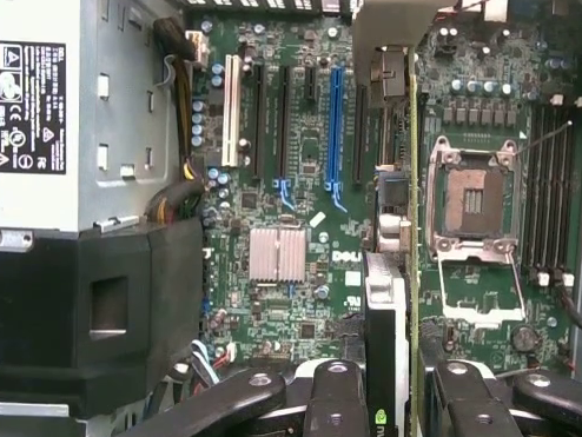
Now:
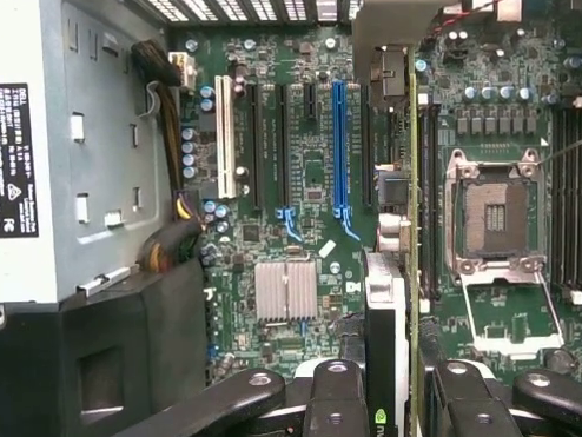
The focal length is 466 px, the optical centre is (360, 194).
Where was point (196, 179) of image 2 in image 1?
[202, 148]
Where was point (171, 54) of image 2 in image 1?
[188, 32]
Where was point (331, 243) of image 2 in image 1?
[321, 214]
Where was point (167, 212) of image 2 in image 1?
[175, 174]
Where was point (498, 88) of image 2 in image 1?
[483, 83]
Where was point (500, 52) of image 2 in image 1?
[486, 49]
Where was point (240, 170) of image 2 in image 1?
[243, 142]
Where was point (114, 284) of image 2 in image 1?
[125, 227]
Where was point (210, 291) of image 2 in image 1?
[208, 251]
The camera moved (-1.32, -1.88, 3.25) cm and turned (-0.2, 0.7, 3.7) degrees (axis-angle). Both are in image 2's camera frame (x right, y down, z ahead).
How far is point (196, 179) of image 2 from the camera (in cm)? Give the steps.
Match in image 1: (202, 148)
Lens distortion: small
Without the rotation = (202, 148) rotated by (0.2, -0.7, -3.7) degrees = (193, 157)
Shift in y = 157 - 179 = -22 px
Pixels from centre = 157 - 194 = -37 px
Depth = (focal length · move down - pixels from centre · move ahead) / shift = (466 · (-1.88) - (-37) · 3.25) / (-22) = (-876.08 - (-120.25)) / (-22) = -755.83 / (-22) = 34.4 cm
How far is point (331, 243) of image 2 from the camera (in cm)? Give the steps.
Match in image 1: (321, 214)
Lens distortion: small
Without the rotation = (321, 214) rotated by (0.2, -0.7, -3.7) degrees = (317, 215)
Shift in y = 215 - 243 = -28 px
Pixels from centre = 215 - 194 = 21 px
Depth = (focal length · move down - pixels from centre · move ahead) / shift = (466 · (-1.88) - 21 · 3.25) / (-28) = (-876.08 - 68.25) / (-28) = -944.33 / (-28) = 33.7 cm
